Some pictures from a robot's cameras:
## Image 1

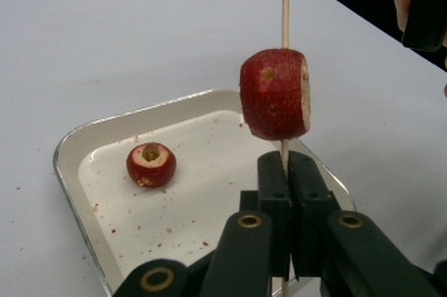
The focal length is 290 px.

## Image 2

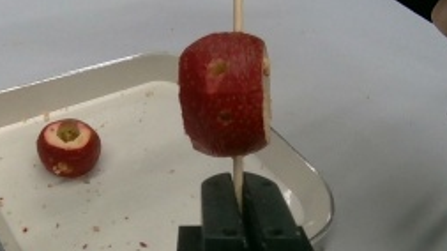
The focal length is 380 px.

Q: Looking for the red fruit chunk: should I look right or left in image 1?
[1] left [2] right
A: [1]
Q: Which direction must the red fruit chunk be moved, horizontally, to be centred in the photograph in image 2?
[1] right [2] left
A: [1]
